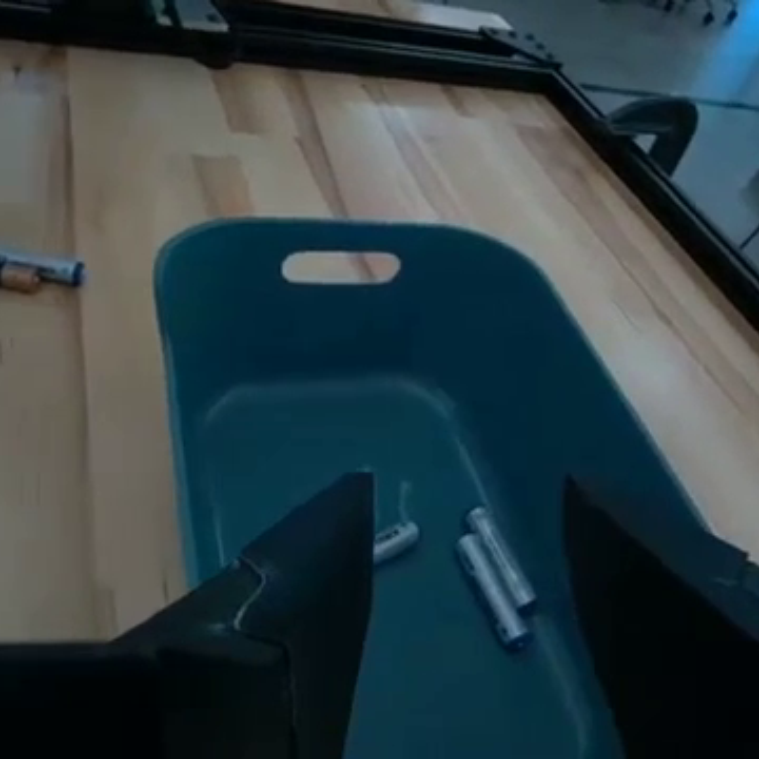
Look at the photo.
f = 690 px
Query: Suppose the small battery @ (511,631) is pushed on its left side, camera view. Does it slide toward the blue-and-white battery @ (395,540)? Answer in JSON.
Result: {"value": "no"}
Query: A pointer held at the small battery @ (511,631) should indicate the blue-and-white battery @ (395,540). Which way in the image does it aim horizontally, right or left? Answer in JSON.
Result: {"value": "left"}
